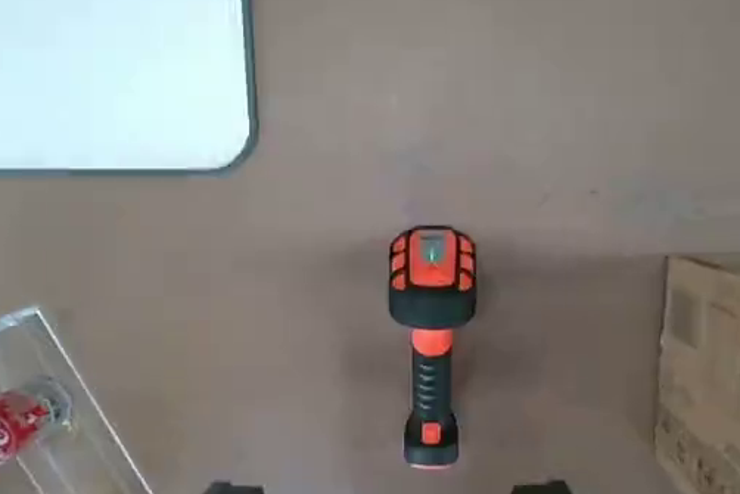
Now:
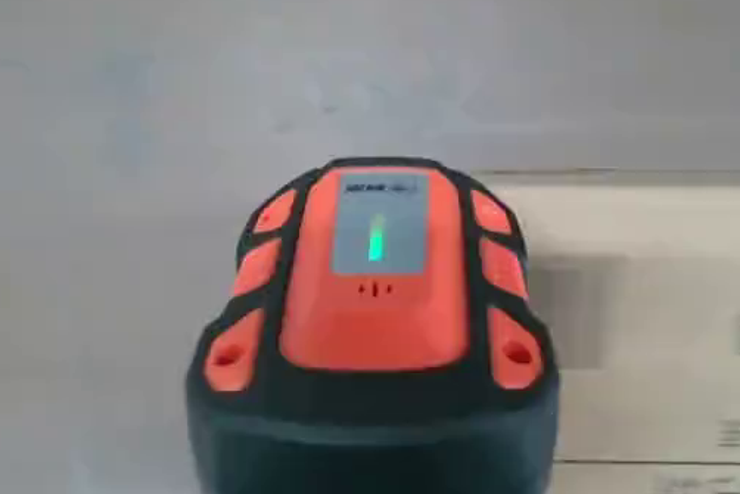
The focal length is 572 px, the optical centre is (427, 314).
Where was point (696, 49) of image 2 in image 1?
out of view
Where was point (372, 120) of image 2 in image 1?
[633, 201]
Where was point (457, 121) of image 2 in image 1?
[705, 201]
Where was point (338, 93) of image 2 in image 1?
[606, 180]
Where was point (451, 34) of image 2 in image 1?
[706, 130]
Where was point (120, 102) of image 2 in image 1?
[415, 189]
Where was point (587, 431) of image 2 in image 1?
out of view
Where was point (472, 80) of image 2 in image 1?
[720, 167]
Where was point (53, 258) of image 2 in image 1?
[344, 322]
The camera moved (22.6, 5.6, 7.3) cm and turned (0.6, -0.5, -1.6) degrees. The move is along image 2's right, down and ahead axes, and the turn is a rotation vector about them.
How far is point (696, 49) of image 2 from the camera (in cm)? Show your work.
Same point in image 1: out of view, so can't triangulate
Depth ≈ 40.1 cm
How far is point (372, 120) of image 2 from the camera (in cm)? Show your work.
Same point in image 1: (633, 201)
Lens distortion: small
Corrected for the turn = (633, 201) rotated by (-0.6, 0.5, 1.6) degrees = (641, 213)
Disparity in x = 641 - 372 = 269 px
Pixels from centre = 641 - 427 = 214 px
Depth = (focal length · move right - pixels from centre · move ahead) / disparity = (572 · 22.6 - 214 · 7.3) / 269 = (12927.2 - 1562.2) / 269 = 11365 / 269 = 42.2 cm
